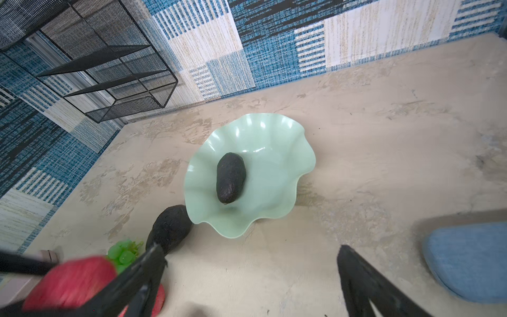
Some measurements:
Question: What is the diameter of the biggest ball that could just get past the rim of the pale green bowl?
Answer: 0.208 m

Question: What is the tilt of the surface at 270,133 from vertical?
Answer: 31 deg

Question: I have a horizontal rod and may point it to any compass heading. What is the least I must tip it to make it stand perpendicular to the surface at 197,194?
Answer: 54 deg

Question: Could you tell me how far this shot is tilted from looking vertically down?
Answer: 44 deg

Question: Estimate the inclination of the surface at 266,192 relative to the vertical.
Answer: 83 deg

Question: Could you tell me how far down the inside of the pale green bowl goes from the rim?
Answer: 0.054 m

